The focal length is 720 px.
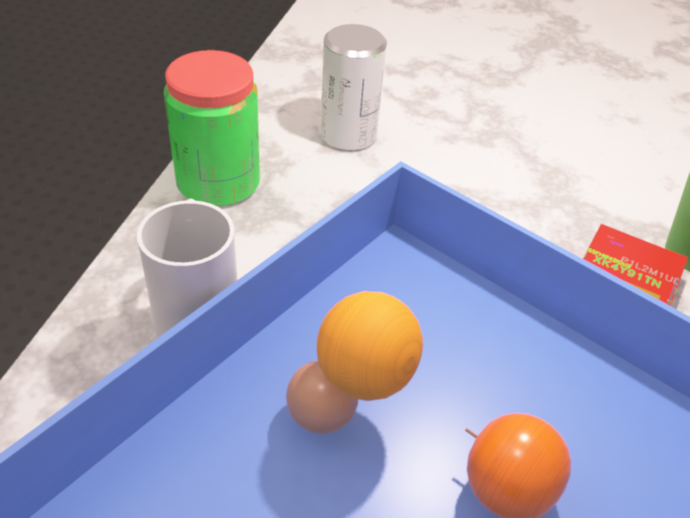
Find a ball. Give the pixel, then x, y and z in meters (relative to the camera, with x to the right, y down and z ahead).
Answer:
(317, 401), at (-0.019, 0.101, 0.515)

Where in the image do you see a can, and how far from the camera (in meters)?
[352,85], 0.747 meters

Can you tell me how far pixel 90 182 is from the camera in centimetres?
198.2

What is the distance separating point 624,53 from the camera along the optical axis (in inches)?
39.65

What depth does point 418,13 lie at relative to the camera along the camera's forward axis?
1.057 metres

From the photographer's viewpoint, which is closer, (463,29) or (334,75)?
(334,75)

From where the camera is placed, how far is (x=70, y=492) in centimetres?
50.5

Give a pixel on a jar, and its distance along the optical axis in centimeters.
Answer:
[213, 126], 65.7 centimeters

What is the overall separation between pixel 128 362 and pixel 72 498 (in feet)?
0.338

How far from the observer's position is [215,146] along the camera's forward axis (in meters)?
0.672

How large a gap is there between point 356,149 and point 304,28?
0.950ft

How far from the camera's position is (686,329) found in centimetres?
56.1

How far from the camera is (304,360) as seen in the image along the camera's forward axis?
59.8cm

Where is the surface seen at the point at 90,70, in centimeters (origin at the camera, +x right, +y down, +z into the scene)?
(-83.8, -61.9, 238.3)

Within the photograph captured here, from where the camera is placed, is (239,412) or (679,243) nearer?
(239,412)

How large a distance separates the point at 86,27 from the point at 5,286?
1.258 m

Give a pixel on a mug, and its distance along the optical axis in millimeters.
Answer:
[185, 243], 595 millimeters

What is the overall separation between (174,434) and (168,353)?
66mm

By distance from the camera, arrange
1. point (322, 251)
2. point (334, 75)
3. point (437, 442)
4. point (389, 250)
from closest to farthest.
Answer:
1. point (437, 442)
2. point (322, 251)
3. point (389, 250)
4. point (334, 75)

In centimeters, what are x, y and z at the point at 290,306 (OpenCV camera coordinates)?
(-4.8, 4.2, 63.7)

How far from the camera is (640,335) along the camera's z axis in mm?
593
